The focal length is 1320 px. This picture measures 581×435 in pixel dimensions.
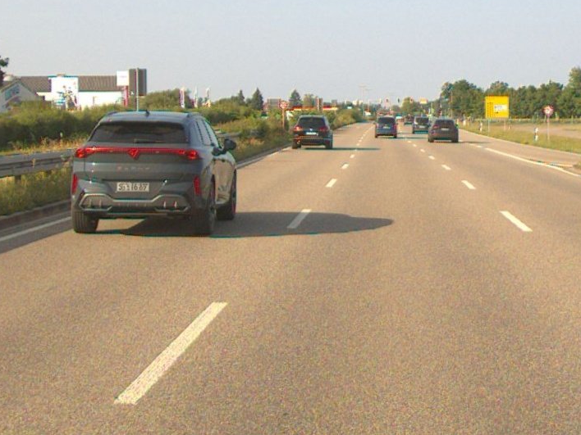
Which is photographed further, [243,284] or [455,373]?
[243,284]

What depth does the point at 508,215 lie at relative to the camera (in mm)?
20999

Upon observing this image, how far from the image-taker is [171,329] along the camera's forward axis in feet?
32.3

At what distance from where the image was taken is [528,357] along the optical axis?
8.59 m

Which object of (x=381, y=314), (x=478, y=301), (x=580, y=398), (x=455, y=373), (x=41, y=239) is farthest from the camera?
(x=41, y=239)

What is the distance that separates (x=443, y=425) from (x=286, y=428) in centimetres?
78

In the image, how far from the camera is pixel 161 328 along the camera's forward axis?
32.4 ft

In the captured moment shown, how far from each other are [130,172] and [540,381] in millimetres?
9125

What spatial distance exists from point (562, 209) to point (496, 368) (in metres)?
15.1

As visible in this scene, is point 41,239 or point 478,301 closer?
point 478,301

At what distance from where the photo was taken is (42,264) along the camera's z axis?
14143 mm

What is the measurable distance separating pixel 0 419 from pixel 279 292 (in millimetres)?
5093

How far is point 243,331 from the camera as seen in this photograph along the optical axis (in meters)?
9.73

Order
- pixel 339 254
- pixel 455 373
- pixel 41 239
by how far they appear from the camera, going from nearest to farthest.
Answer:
pixel 455 373 → pixel 339 254 → pixel 41 239

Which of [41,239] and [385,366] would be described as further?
[41,239]

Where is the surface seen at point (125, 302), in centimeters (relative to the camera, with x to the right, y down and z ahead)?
(-136, 67, 1127)

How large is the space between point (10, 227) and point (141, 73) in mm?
28056

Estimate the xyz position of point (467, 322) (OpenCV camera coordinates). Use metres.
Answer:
(1.35, 0.76, 10.11)

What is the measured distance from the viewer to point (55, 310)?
1084 centimetres

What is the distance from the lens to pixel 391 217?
67.7 ft

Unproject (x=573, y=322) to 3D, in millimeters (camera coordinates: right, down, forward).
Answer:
(2170, 771, 10094)

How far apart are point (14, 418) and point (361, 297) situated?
494cm

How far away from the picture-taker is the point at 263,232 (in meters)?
18.1
